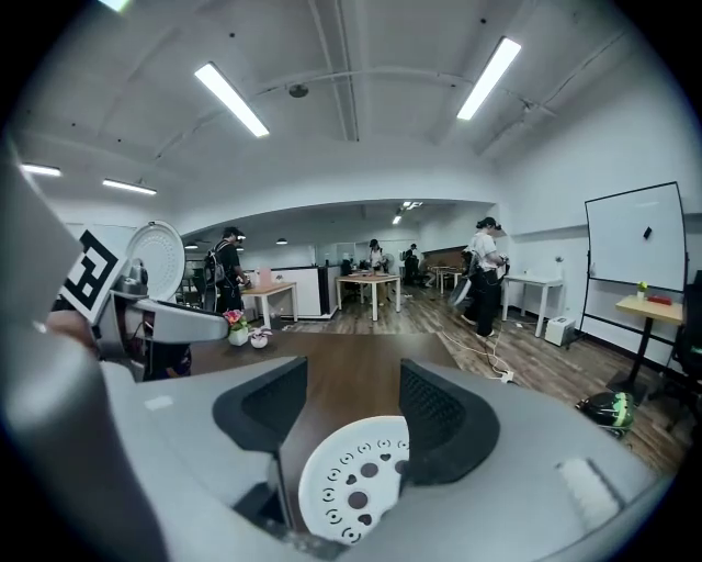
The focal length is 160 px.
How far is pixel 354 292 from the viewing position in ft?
14.893

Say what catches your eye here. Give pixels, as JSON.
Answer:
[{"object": "tray", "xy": [351, 483]}]

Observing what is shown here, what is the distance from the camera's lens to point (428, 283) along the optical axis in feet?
17.947

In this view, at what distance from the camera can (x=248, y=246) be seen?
563.5cm

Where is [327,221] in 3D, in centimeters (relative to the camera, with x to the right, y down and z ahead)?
(-95.2, -197.5, 548.0)

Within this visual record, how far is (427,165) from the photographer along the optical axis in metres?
2.509

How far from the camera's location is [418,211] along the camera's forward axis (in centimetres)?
521.1

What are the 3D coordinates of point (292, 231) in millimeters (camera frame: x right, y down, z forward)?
(-2220, -1680, 5527)

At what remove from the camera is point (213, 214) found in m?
2.953

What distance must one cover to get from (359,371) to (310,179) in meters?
3.208

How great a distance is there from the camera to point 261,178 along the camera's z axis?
2.773m

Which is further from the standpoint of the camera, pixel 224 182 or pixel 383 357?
pixel 224 182

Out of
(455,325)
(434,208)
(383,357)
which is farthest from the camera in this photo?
(434,208)

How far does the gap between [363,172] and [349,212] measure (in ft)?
9.190

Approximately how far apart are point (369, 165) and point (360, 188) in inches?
18.90

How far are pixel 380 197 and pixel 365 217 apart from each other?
279.5 cm

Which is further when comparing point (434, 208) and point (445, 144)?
point (434, 208)

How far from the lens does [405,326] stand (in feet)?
8.154
